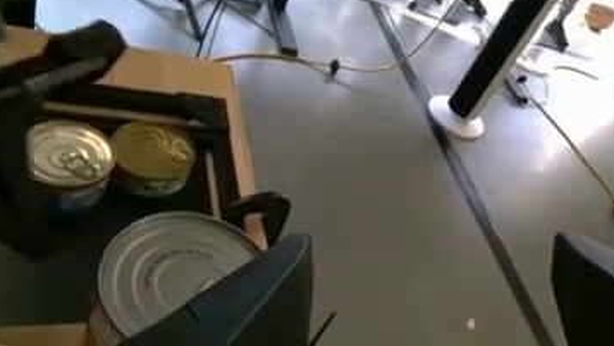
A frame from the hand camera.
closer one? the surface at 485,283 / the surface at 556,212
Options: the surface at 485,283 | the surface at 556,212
the surface at 485,283
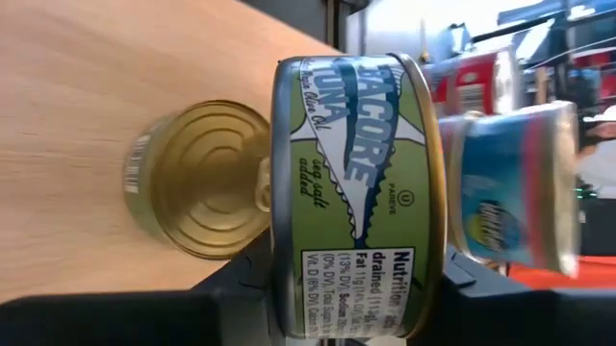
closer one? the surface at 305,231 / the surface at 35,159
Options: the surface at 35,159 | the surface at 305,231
the surface at 305,231
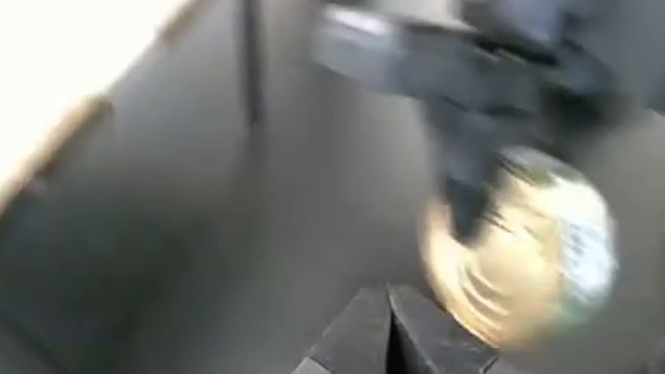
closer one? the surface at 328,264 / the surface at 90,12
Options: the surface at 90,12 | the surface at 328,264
the surface at 90,12
